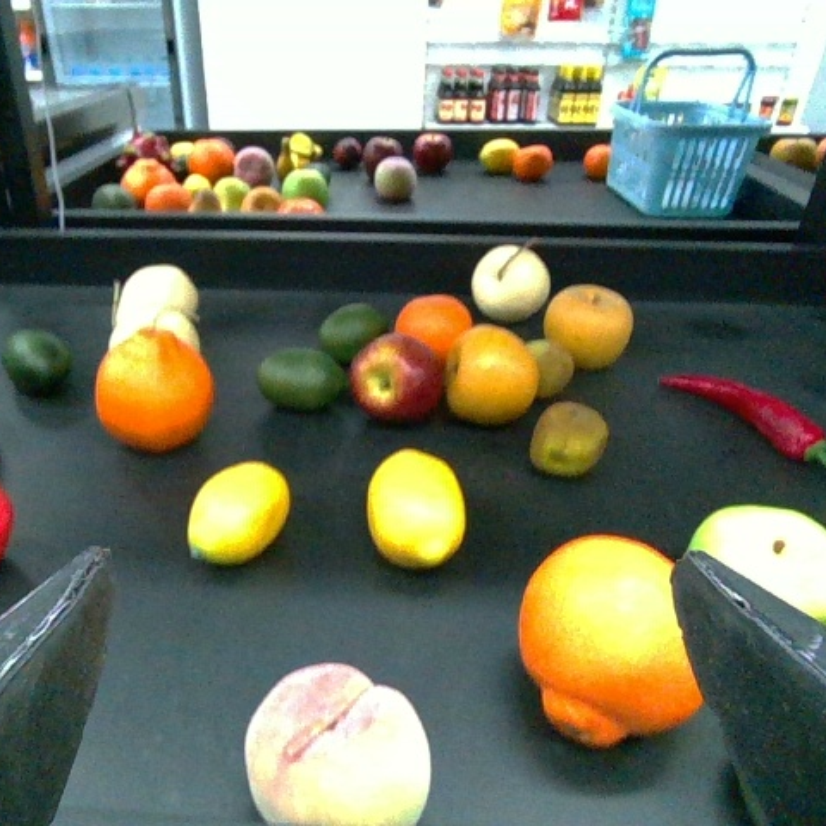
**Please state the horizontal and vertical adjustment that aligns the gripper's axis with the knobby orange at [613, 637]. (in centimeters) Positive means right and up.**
[12, -18]

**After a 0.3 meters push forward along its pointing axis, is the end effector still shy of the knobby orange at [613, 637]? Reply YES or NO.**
NO

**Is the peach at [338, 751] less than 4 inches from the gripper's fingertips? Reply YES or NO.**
NO

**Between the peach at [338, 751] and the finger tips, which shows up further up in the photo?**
the finger tips

